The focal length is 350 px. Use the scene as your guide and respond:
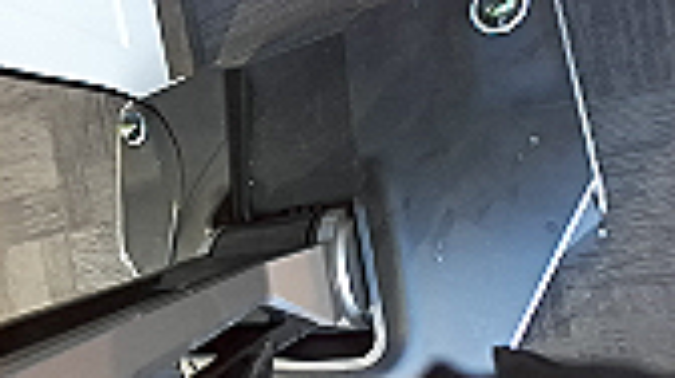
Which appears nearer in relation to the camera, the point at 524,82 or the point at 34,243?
the point at 524,82

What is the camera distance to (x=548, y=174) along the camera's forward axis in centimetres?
34.8

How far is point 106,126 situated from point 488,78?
0.986 meters

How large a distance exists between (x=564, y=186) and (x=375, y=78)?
23.4cm

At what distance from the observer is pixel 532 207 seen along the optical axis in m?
0.352

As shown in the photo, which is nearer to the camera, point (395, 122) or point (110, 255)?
point (395, 122)

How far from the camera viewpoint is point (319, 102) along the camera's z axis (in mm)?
494

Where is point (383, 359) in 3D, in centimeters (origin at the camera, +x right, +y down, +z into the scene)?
(6.3, 19.1, 40.0)

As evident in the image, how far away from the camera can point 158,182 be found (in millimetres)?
555

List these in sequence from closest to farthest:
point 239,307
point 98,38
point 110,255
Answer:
point 239,307 → point 98,38 → point 110,255

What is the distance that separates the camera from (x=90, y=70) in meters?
0.652

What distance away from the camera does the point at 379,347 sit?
37.8cm

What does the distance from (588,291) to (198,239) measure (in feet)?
2.065

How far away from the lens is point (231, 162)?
50.7 centimetres

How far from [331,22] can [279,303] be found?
0.644 metres

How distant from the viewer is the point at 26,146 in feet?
3.610

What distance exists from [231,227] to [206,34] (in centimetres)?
63.5

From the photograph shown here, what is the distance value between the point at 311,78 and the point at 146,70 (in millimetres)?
459

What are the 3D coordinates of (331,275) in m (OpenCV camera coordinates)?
(0.003, 0.080, 0.337)

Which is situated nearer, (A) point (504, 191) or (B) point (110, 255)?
(A) point (504, 191)

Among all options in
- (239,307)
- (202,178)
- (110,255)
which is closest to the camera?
(239,307)

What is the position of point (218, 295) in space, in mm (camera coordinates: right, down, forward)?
(-69, 66, 223)

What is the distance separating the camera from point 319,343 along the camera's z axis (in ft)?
1.475
